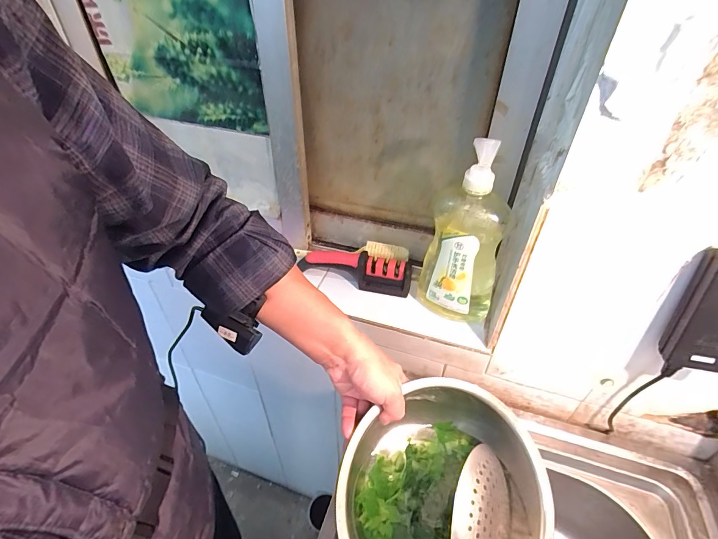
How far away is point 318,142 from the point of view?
60.4 centimetres

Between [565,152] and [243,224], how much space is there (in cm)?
33.5

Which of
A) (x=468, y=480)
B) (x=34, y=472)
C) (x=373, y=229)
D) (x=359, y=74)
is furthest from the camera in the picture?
(x=373, y=229)

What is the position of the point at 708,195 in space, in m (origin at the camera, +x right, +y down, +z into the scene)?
(0.321, -0.068, 0.335)

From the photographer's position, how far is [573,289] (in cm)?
44.3

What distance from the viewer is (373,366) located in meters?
0.403

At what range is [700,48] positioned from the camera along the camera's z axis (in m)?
0.278

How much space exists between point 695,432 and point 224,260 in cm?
65.3

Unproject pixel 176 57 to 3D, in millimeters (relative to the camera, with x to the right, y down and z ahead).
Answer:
(-278, -323, 556)

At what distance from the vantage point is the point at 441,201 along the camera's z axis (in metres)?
0.492

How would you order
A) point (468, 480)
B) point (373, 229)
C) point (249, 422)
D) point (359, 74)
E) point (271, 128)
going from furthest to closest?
point (249, 422), point (373, 229), point (271, 128), point (359, 74), point (468, 480)

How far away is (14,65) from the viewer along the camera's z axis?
19.3 centimetres

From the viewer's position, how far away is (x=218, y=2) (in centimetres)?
48.9

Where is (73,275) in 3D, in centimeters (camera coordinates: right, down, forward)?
(-17.0, 0.4, 21.7)

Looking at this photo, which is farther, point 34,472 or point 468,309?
point 468,309

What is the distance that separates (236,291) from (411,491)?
334 millimetres

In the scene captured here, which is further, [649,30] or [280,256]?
[280,256]

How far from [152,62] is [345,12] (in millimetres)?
314

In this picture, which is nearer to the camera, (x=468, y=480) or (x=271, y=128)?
(x=468, y=480)

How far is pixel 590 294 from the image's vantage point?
0.436 meters

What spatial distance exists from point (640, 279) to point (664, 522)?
335 mm

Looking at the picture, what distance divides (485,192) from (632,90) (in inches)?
6.49

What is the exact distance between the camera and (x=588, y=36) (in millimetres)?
365
